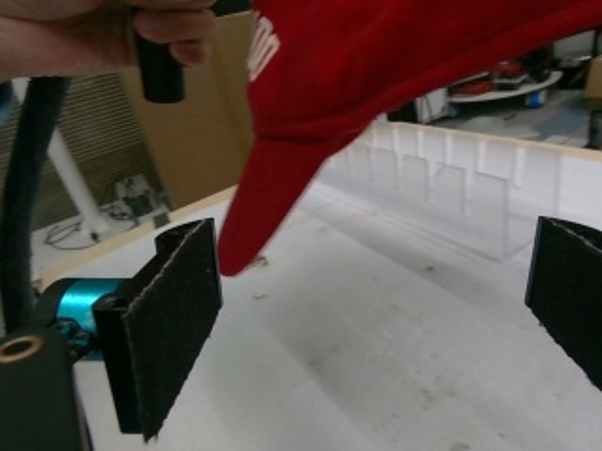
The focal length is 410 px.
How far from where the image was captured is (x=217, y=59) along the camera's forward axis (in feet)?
5.54

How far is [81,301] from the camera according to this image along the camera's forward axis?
7.6 cm

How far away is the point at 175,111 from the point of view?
5.603ft

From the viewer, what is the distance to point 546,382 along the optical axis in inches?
8.03

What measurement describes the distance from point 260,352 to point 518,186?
0.25m

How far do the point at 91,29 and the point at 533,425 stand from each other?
0.963ft

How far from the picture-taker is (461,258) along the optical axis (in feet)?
1.03

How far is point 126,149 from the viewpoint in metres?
2.31

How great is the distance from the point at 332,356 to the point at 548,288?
18.3 cm

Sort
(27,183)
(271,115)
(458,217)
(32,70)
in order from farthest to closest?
1. (458,217)
2. (27,183)
3. (32,70)
4. (271,115)

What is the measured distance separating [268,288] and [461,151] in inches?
8.61

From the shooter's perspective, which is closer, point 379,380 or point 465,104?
point 379,380

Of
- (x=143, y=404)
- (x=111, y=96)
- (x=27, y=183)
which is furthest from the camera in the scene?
(x=111, y=96)

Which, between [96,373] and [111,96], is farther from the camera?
[111,96]

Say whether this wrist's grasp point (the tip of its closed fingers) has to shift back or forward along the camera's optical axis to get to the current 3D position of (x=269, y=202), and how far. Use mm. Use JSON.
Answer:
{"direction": "forward", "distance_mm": 43}

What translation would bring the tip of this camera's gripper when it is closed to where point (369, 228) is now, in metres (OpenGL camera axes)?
(0.049, 0.004, -0.278)

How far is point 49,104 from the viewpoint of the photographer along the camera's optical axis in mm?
241

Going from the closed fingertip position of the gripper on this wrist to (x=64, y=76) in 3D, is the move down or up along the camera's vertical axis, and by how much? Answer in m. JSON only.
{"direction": "up", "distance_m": 0.090}

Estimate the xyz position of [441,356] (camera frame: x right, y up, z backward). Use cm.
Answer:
(8.3, -7.7, -23.6)

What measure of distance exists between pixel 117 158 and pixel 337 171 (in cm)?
213.4

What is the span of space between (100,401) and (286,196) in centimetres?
21.8

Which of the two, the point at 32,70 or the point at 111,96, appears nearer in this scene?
the point at 32,70

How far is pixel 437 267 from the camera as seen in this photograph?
31.0 cm

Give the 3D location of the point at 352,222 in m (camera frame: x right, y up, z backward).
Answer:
(0.052, 0.003, -0.407)

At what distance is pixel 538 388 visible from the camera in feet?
0.67

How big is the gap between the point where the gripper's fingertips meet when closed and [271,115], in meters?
0.06

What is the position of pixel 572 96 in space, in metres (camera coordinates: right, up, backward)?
(1.805, 0.857, -2.571)
